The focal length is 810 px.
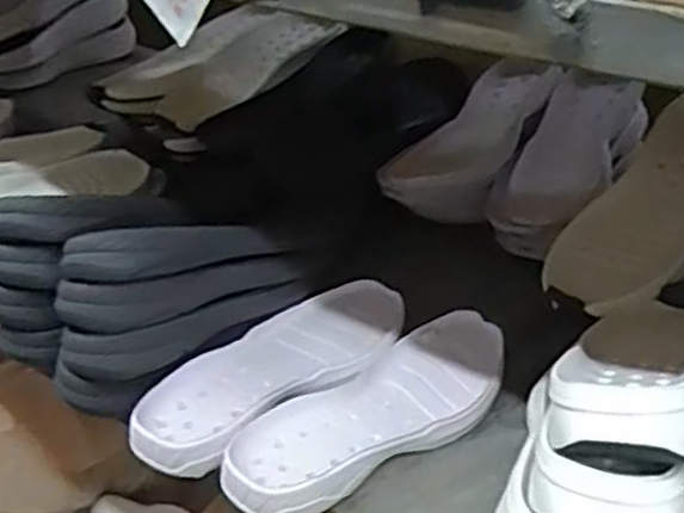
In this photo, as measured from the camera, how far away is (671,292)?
25.52 inches

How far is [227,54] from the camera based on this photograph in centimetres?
112.9

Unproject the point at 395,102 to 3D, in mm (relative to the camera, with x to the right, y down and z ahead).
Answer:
(64, -183, 951)

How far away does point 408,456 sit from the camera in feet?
1.999

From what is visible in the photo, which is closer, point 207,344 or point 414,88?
point 207,344

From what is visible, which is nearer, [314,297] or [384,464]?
[384,464]

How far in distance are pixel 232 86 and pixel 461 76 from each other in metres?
0.329

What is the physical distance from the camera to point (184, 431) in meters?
0.625

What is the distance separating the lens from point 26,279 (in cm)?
68.1

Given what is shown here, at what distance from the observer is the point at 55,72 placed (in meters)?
1.366

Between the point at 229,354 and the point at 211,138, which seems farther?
the point at 211,138

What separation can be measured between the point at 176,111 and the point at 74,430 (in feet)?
2.139

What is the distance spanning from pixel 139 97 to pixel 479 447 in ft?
2.368

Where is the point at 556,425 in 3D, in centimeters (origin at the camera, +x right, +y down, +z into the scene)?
(11.6, 9.1, 42.9)

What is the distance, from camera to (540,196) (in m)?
0.856

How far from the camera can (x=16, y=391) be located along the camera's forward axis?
138.0 centimetres

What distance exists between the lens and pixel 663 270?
0.648 meters

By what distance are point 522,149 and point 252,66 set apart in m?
0.447

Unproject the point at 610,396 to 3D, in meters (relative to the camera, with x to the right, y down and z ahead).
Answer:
(0.141, 0.074, 0.419)

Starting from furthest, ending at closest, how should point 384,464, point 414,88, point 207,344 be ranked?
point 414,88 > point 207,344 > point 384,464

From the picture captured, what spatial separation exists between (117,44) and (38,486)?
772 millimetres

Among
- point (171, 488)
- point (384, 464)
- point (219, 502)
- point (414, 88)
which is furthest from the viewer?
point (171, 488)

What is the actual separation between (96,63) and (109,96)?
0.342 m
